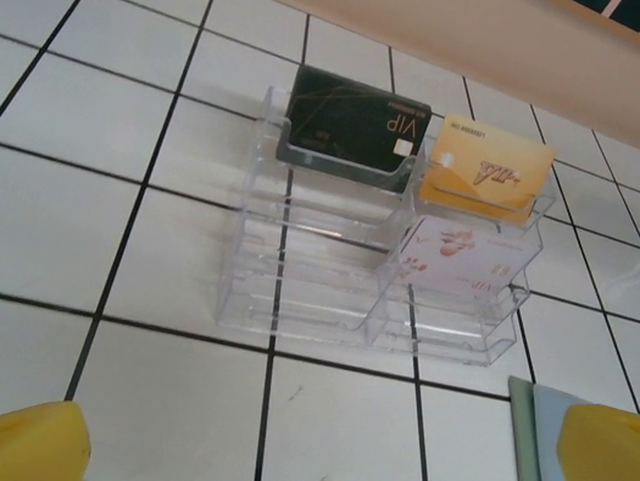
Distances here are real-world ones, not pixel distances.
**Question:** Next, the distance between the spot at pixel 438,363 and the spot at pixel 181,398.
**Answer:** Around 171 millimetres, point to point.

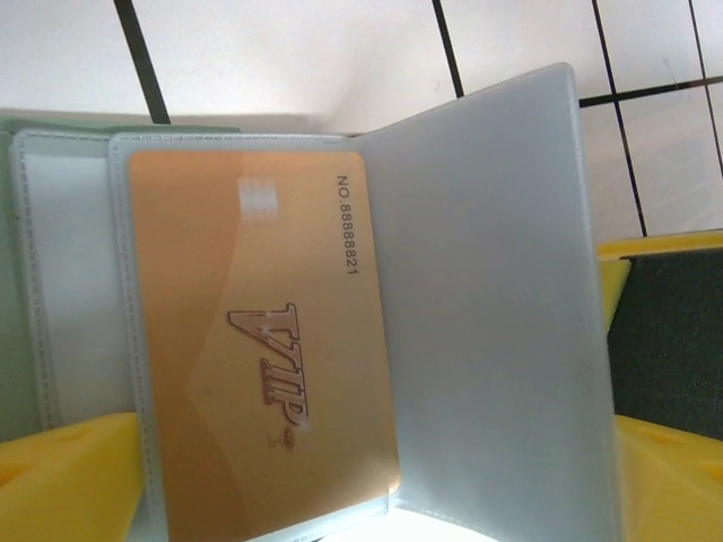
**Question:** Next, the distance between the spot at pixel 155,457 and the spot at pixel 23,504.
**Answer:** Around 30 millimetres, point to point.

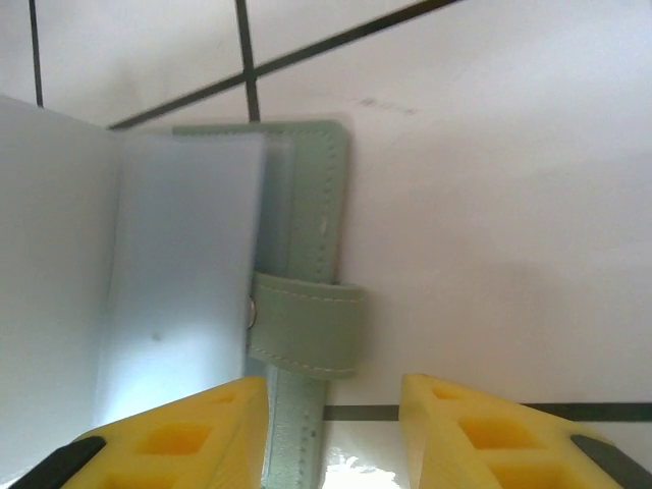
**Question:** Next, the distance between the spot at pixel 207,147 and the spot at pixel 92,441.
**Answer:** Around 77 millimetres, point to point.

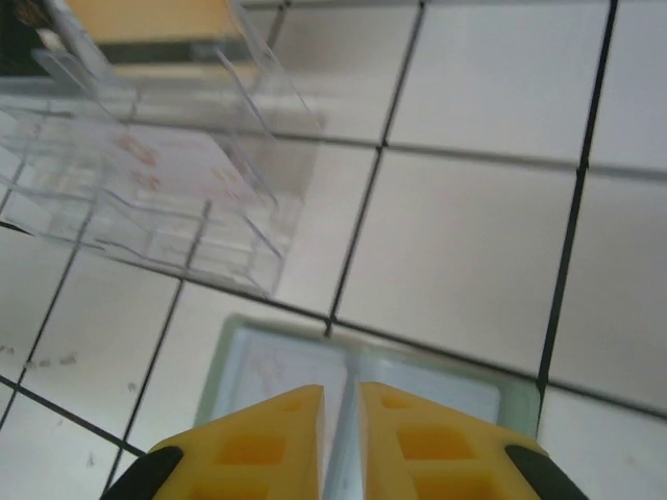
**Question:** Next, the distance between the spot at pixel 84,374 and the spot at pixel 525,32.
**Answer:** Around 325 millimetres, point to point.

